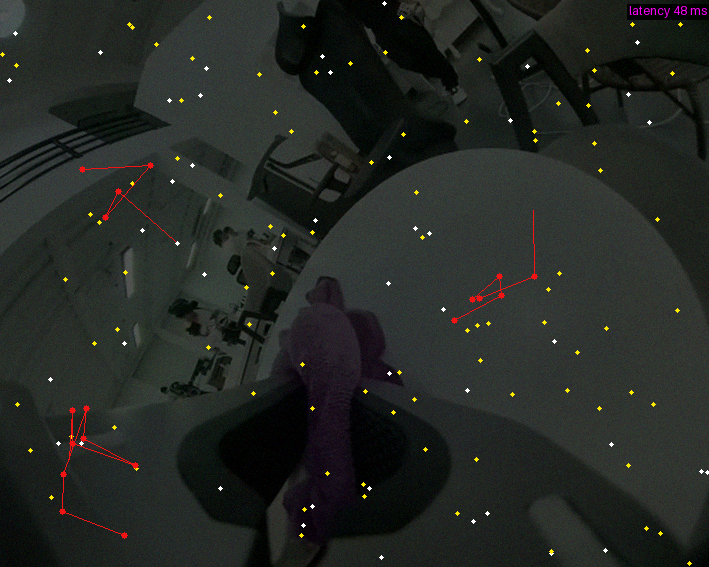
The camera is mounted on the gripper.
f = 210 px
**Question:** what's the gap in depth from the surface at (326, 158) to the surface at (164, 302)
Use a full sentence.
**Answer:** The extra depth of the surface at (164, 302) over the surface at (326, 158) is 172.9 centimetres.

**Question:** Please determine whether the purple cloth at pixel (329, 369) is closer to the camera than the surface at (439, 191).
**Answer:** yes

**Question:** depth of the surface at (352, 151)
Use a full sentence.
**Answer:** Along the camera's viewing axis, the surface at (352, 151) is 269.4 centimetres out.

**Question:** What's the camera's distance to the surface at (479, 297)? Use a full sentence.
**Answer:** The photo places the surface at (479, 297) at a depth of 11.8 centimetres.

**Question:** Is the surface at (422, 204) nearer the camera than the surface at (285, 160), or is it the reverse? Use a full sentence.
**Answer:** Looking at the surface at (422, 204) and the surface at (285, 160), what sits nearer the lens is the surface at (422, 204).

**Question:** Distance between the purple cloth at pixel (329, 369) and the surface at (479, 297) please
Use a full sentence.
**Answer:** The actual distance between the purple cloth at pixel (329, 369) and the surface at (479, 297) is close to 9.1 centimetres.

